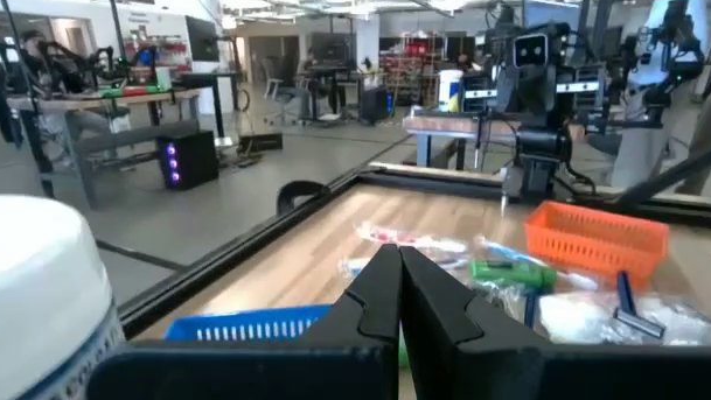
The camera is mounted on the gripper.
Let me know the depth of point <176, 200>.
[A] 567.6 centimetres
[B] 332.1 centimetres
B
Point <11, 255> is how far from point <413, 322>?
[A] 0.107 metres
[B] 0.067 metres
A
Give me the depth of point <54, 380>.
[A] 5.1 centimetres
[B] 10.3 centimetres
B
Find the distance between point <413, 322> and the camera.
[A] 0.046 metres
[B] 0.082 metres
B
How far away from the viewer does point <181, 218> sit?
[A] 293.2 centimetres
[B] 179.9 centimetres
A
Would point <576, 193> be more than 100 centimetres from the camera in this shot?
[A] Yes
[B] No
B
